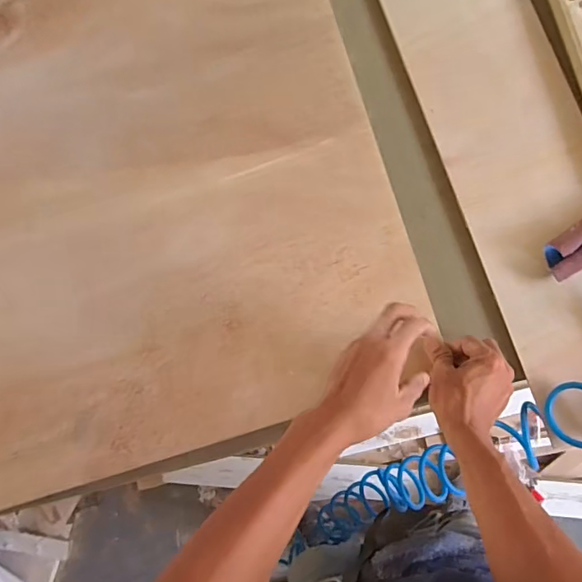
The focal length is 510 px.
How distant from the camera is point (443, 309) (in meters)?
0.604

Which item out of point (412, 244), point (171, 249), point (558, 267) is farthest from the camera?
point (171, 249)

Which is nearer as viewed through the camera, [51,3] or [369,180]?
[369,180]

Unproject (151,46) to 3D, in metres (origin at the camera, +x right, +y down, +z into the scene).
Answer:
(-0.182, -0.333, 0.776)

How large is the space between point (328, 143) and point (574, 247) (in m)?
0.323

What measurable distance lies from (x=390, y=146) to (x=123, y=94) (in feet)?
1.247

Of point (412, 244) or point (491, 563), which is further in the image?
point (412, 244)

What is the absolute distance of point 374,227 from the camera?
61.8 centimetres

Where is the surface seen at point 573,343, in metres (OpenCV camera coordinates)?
(0.321, 0.060, 0.526)

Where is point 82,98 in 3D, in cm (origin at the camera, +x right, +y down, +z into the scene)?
(-27.5, -25.8, 77.8)

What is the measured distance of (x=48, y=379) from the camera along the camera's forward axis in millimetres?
691

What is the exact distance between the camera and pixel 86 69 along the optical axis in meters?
0.786

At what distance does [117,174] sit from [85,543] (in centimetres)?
122.3

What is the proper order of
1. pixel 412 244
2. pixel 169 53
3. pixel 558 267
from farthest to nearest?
1. pixel 169 53
2. pixel 412 244
3. pixel 558 267

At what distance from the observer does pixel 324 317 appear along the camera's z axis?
60.8 cm

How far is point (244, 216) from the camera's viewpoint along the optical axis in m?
0.674

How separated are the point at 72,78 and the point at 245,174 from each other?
11.67 inches

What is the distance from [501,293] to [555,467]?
0.815 meters

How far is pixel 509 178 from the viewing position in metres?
0.595

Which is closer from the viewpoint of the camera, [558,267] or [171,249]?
[558,267]

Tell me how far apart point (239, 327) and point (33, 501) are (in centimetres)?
34.4

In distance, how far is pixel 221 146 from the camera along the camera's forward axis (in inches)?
28.04

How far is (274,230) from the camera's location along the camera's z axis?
0.658 meters
